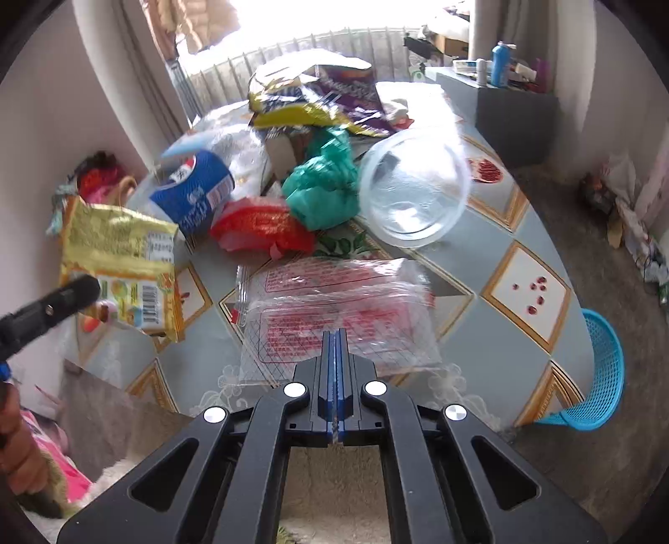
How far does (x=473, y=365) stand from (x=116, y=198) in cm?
127.0

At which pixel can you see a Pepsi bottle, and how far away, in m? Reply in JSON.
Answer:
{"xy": [192, 192], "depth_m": 0.209}

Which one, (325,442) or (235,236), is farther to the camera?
(235,236)

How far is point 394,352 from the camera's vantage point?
0.146 meters

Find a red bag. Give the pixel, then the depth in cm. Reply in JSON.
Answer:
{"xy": [259, 225], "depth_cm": 19.4}

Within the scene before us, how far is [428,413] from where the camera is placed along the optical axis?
0.234ft

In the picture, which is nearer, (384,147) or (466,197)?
(384,147)

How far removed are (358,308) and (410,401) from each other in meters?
0.096

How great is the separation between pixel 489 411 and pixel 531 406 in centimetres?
3.1

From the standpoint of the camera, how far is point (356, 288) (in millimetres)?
174

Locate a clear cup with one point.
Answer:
[414, 188]

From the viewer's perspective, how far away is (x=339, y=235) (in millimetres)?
207

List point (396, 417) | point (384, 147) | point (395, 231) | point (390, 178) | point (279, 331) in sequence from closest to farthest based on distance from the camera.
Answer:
point (396, 417) < point (384, 147) < point (279, 331) < point (395, 231) < point (390, 178)

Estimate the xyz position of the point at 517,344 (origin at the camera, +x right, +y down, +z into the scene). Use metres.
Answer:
(0.119, 0.043, 0.130)

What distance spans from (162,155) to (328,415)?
0.493 metres

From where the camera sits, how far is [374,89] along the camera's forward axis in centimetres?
26.7

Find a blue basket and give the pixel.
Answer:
[598, 376]

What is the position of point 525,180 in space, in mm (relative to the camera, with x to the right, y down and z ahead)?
(876, -433, 860)

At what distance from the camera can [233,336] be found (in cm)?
17.3

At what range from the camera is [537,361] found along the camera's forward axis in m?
0.120

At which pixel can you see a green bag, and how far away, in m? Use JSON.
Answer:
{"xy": [323, 188], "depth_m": 0.173}

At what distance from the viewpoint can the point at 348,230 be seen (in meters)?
0.208
